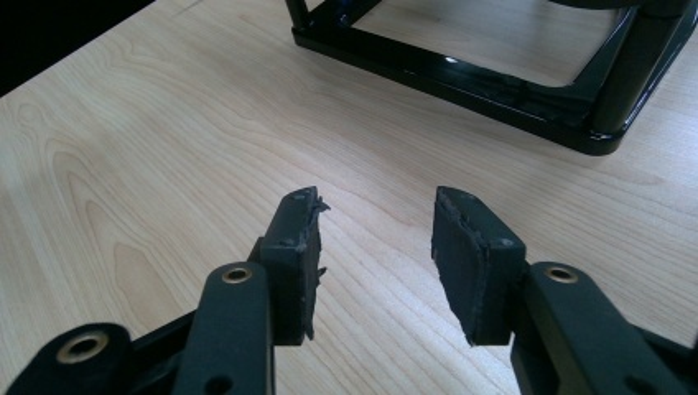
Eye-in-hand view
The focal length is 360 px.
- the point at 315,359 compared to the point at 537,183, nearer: point at 315,359
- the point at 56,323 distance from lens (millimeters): 215
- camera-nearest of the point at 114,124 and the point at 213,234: point at 213,234
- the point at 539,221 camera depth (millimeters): 184
